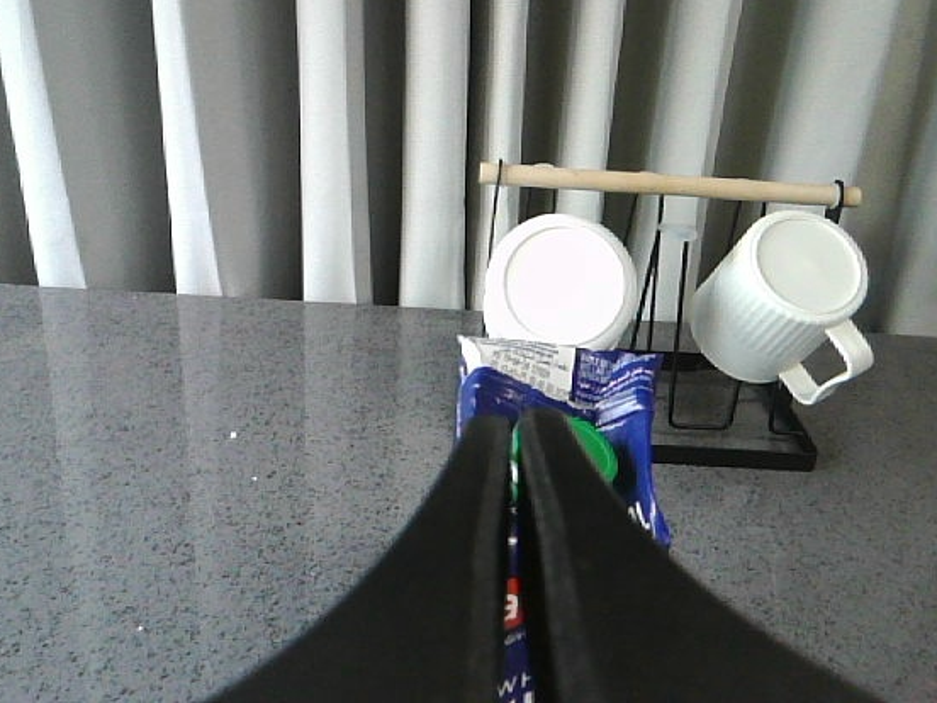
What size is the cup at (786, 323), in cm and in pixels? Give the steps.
Real span ≈ 11.3 cm
Endpoints: (739, 379), (855, 244)
Apparent span = √((855 − 739)² + (379 − 244)²) = 178 px
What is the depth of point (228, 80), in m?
0.647
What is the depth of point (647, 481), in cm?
22.0
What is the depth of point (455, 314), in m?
0.706
